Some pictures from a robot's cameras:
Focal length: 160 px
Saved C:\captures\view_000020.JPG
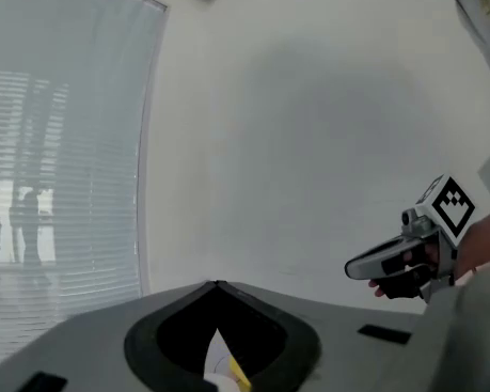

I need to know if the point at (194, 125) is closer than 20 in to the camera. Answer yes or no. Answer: No
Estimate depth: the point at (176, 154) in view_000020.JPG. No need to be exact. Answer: 24 in
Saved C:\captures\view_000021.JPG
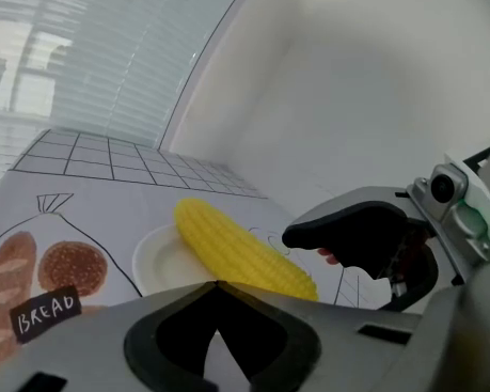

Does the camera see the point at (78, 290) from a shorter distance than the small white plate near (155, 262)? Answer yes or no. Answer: Yes
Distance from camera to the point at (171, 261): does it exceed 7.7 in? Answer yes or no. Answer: No
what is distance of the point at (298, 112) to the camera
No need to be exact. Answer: 20 in
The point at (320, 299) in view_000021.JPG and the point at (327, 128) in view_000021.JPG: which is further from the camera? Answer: The point at (327, 128) in view_000021.JPG
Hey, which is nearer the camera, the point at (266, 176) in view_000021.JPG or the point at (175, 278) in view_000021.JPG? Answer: The point at (175, 278) in view_000021.JPG
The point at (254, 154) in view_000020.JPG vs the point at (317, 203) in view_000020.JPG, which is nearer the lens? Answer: The point at (317, 203) in view_000020.JPG
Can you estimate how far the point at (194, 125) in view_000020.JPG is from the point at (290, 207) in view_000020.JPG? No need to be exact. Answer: 22 in
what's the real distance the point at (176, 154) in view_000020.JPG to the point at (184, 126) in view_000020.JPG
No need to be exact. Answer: 6 in
